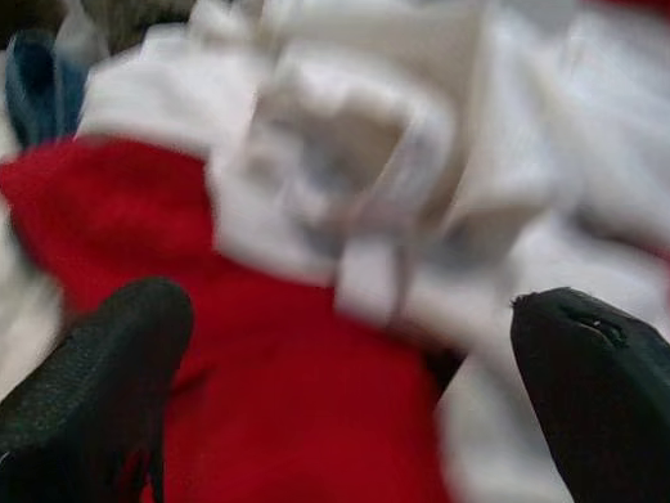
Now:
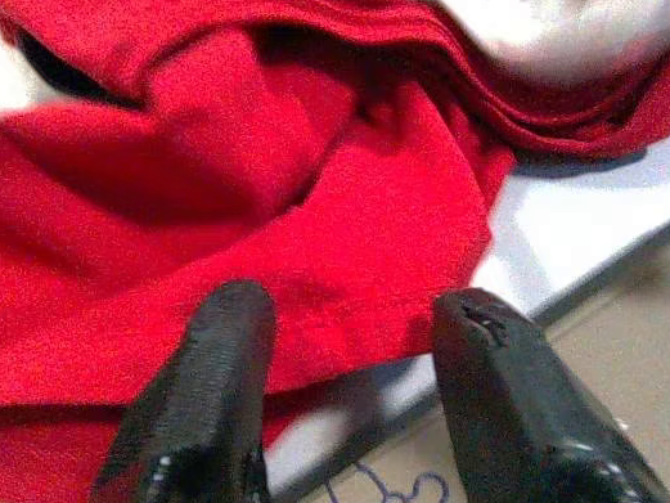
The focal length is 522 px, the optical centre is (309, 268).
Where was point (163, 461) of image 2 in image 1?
on the gripper
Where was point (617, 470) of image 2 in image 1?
on the gripper
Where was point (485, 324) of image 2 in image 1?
on the gripper
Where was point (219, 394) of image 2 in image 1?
on the gripper
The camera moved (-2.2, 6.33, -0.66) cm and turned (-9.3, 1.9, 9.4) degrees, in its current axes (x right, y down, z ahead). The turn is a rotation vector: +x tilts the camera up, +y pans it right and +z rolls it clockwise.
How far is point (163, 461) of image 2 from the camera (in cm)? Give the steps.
In image 1: it moves with the camera, so can't triangulate
Depth by eye ≈ 5.7 cm
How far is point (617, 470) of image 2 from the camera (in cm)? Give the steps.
In image 1: it moves with the camera, so can't triangulate
Depth by eye ≈ 5.5 cm
